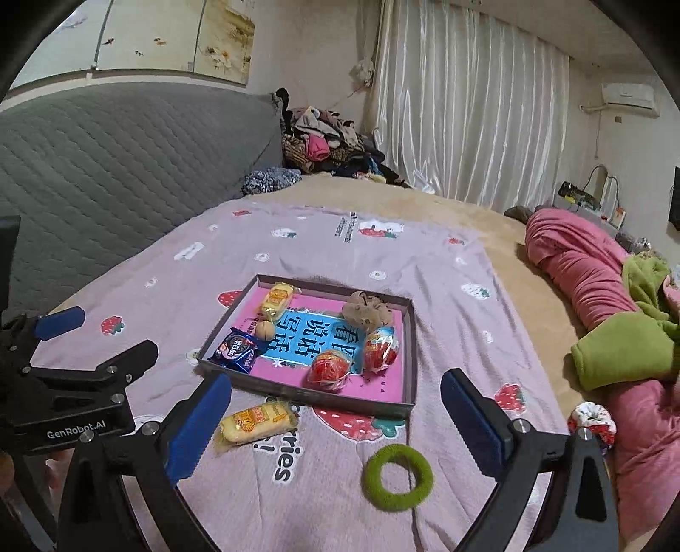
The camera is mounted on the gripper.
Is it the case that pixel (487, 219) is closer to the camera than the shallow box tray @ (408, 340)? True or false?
False.
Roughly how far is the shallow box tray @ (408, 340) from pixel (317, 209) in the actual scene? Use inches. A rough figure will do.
26
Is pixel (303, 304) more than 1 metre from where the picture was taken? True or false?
False.
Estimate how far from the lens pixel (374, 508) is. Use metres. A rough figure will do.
0.20
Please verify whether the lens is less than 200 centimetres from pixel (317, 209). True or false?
True.
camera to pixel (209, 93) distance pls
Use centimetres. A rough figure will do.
85
